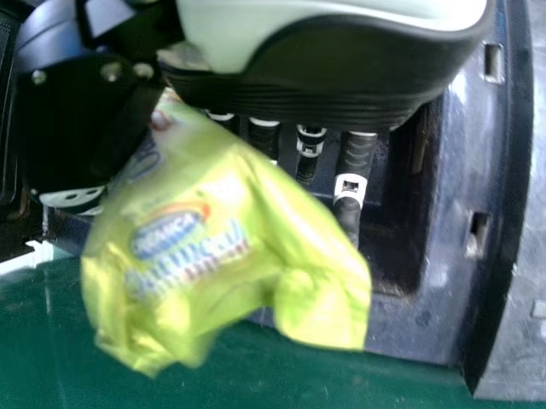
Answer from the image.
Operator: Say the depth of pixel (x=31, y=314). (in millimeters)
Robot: 152 mm
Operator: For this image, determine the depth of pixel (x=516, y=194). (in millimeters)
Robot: 124 mm
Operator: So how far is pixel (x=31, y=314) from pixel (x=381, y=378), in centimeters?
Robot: 22.6 cm
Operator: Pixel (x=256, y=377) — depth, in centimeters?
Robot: 15.0 cm
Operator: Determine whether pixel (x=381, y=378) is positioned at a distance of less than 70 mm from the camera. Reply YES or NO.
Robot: NO
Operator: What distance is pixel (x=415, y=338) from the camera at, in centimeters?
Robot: 15.9 cm
